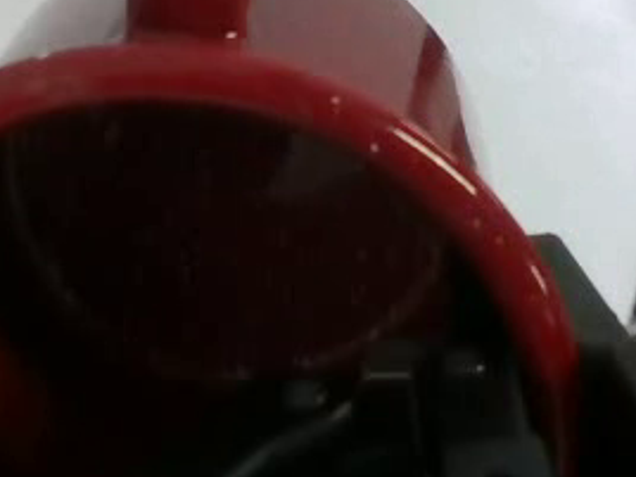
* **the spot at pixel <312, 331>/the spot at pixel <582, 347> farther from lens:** the spot at pixel <312, 331>
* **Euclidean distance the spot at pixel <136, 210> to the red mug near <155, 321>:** 0.020 m
